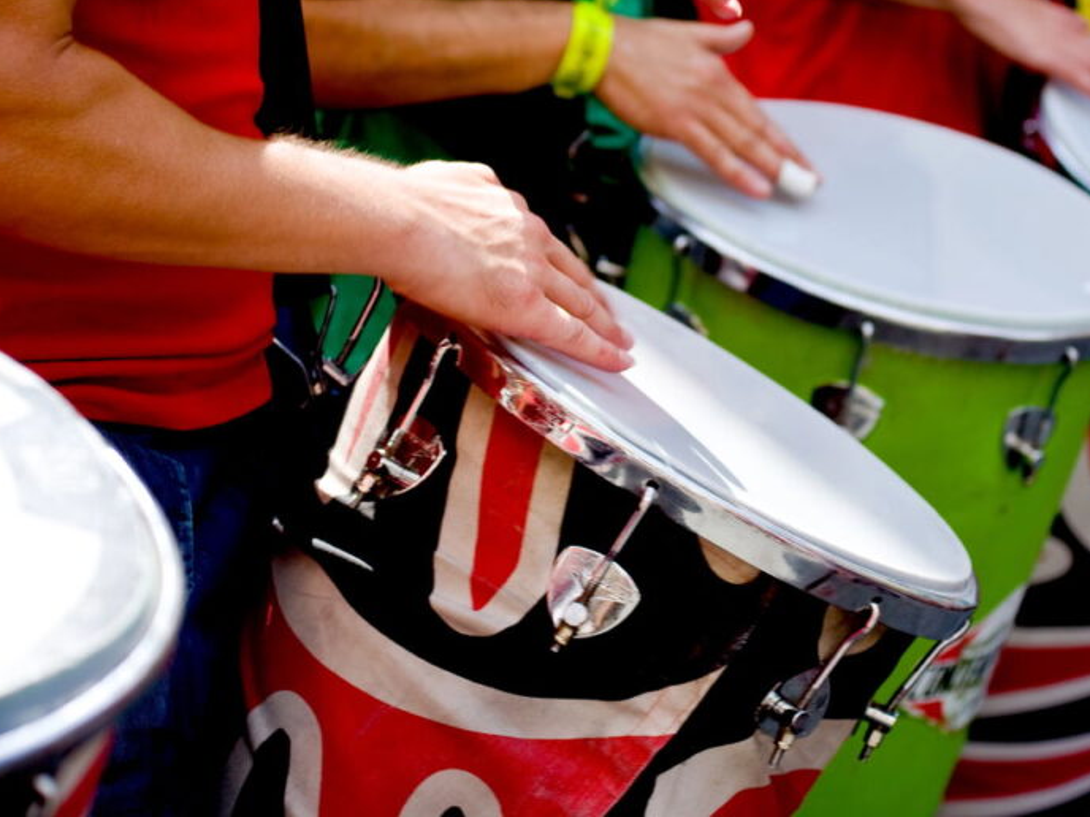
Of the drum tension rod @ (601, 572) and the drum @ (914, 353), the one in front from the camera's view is the drum tension rod.
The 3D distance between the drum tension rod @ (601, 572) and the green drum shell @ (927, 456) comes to 0.4 metres.
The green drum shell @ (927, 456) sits 1.5 metres from the camera.
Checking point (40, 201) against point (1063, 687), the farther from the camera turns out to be point (1063, 687).
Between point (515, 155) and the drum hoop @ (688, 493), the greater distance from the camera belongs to point (515, 155).
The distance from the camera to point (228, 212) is 1.2 metres.
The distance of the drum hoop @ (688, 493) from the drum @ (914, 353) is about 0.4 metres.
